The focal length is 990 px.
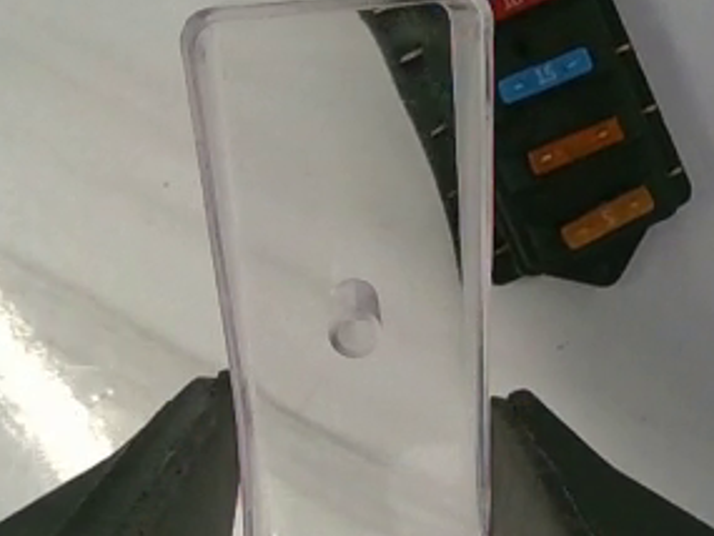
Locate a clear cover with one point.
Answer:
[339,181]

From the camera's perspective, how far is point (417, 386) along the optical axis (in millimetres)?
159

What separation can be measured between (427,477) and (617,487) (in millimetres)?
68

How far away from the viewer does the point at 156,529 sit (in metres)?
0.09

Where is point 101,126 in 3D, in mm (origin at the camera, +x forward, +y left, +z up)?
(241, 62, 34)

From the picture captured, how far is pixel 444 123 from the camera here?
0.481 ft

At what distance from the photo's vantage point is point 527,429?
119 millimetres

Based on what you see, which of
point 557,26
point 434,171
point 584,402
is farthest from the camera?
point 584,402

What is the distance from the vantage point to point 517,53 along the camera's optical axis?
202 millimetres

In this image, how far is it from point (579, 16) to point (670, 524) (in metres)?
0.14

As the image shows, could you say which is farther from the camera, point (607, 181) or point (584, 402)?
point (584, 402)

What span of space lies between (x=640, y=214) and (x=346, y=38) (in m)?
0.09

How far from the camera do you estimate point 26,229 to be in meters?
0.24

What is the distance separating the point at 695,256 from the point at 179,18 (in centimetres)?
13.6

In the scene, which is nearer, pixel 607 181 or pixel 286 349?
pixel 286 349

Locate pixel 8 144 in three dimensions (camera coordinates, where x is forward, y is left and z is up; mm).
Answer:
(243, 85, 30)

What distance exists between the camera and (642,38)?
0.759 ft

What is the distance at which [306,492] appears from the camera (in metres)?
0.16
